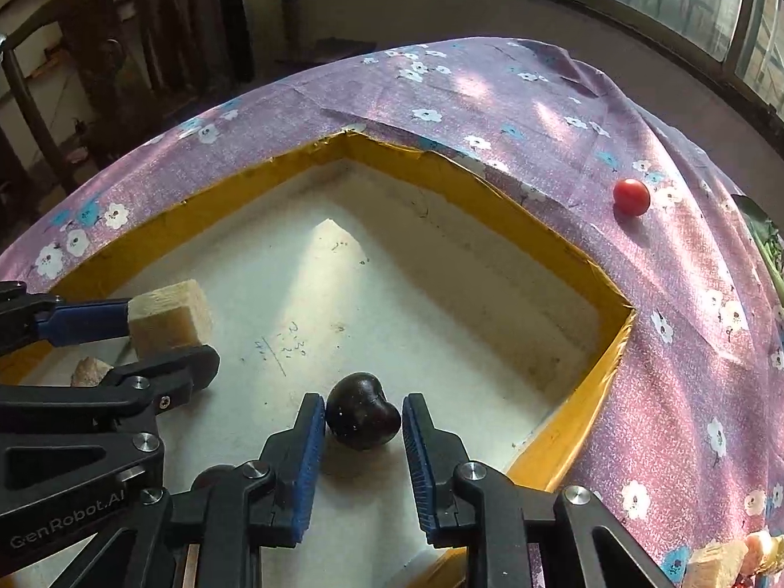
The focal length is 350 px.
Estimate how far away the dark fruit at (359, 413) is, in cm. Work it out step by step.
Actual size ≈ 2.6 cm
Edges: (339, 381), (380, 445)
Size in the image = √((380 - 339)² + (445 - 381)²) = 76 px
Distance = focal length × actual size / size in the image = 350 × 2.6 / 76 = 12.0 cm
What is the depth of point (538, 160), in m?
0.231
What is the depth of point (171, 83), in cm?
98.1
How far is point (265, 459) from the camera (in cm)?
8.5
